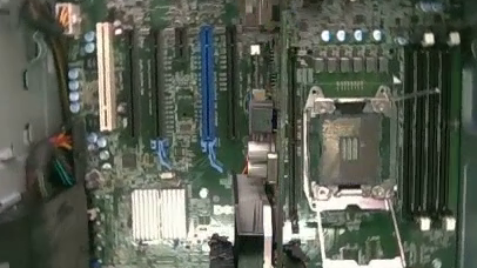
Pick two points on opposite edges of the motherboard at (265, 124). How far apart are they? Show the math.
Real size ≈ 30.6 cm
Endpoints: (87, 131), (458, 118)
Size in the image = √((458 − 87)² + (131 − 118)²) = 371 px
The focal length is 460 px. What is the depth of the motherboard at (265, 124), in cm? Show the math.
Depth = focal length × real size ÷ size in the image = 460 × 30.6 ÷ 371 = 37.9 cm
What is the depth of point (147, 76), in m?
0.381
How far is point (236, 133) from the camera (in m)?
0.380
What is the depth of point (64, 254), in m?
0.322
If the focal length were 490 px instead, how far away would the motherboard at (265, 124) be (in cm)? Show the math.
Depth = focal length × real size ÷ size in the image = 490 × 30.6 ÷ 371 = 40.4 cm
